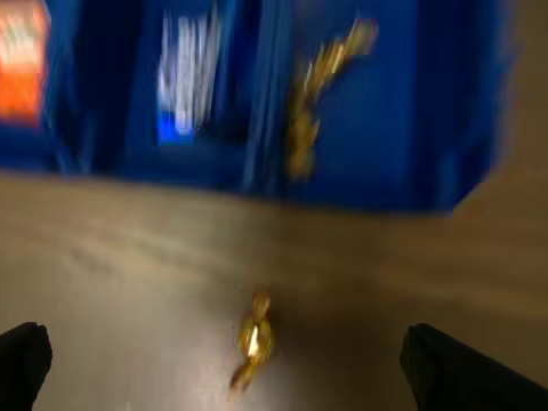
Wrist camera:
### If you swept your gaze across the photo from one side edge to the other, which edge, right or left, should you start from to reach the dark blue mint box at x=410, y=109 as early as possible?
right

### If the dark blue mint box at x=410, y=109 swapped spots with whatever lies at the centre of the frame, would the dark blue mint box at x=410, y=109 head right or left?
left

